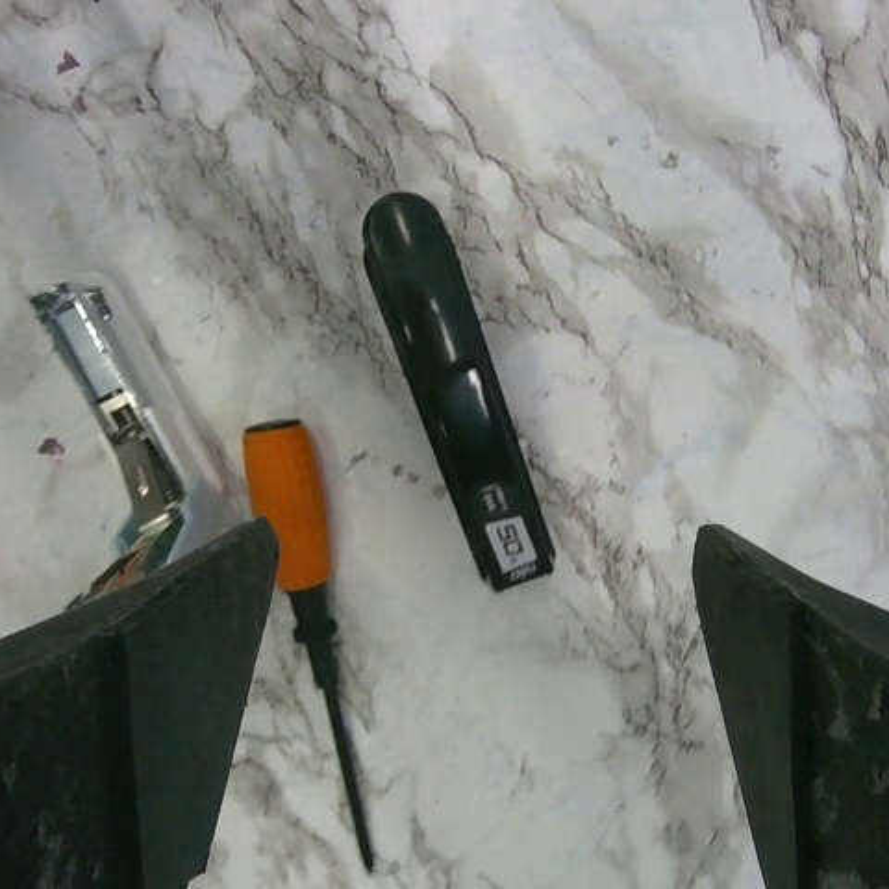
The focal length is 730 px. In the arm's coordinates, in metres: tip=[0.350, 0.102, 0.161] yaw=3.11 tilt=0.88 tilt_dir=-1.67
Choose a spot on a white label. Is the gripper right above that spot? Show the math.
White label: at (510, 538)
Where the gripper would land: (470, 507)
Gap right in the image: about 0.014 m
Gap up in the image: about -0.012 m
Image right, in the arm's axes = (cos(yaw), sin(yaw)) = (cos(3.11), sin(3.11)) = (-1.000, 0.032)
Image up, in the arm's axes = (-sin(yaw), cos(yaw)) = (-0.032, -1.000)
Move = gap right * image right + gap up * image up = 0.014 * (-1.000, 0.032) + (-0.012) * (-0.032, -1.000) = (-0.014, 0.012) m
New position = tip + move = (0.350, 0.102) + (-0.014, 0.012) = (0.336, 0.114) m
Length of the move = sqrt((-0.014)^2 + 0.012^2) = 0.018 m
Lined up (within 0.02 m)? 0.018 < 0.02, so yes
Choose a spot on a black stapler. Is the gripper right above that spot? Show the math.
Black stapler: at (412, 260)
Where the gripper would land: (470, 507)
Gap right in the image: about -0.019 m
Gap up in the image: about 0.082 m
Image right, in the arm's axes = (cos(yaw), sin(yaw)) = (cos(3.11), sin(3.11)) = (-1.000, 0.032)
Image up, in the arm's axes = (-sin(yaw), cos(yaw)) = (-0.032, -1.000)
Move = gap right * image right + gap up * image up = -0.019 * (-1.000, 0.032) + 0.082 * (-0.032, -1.000) = (0.016, -0.083) m
New position = tip + move = (0.350, 0.102) + (0.016, -0.083) = (0.366, 0.019) m
Length of the move = sqrt(0.016^2 + (-0.083)^2) = 0.085 m
Lined up (within 0.02 m)? 0.085 >= 0.02, so no
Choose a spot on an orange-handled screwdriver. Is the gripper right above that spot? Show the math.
Orange-handled screwdriver: at (284, 476)
Where the gripper would land: (470, 507)
Gap right in the image: about -0.068 m
Gap up in the image: about 0.011 m
Image right, in the arm's axes = (cos(yaw), sin(yaw)) = (cos(3.11), sin(3.11)) = (-1.000, 0.032)
Image up, in the arm's axes = (-sin(yaw), cos(yaw)) = (-0.032, -1.000)
Move = gap right * image right + gap up * image up = -0.068 * (-1.000, 0.032) + 0.011 * (-0.032, -1.000) = (0.068, -0.013) m
New position = tip + move = (0.350, 0.102) + (0.068, -0.013) = (0.418, 0.089) m
Length of the move = sqrt(0.068^2 + (-0.013)^2) = 0.069 m
Lined up (within 0.02 m)? 0.069 >= 0.02, so no
